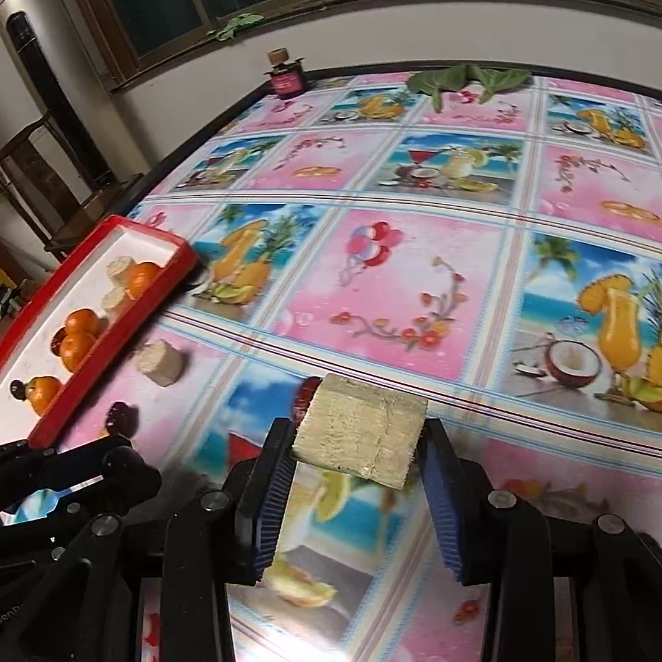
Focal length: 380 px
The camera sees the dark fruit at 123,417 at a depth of 21.7 centimeters.
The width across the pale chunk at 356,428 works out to 3.4 centimeters.
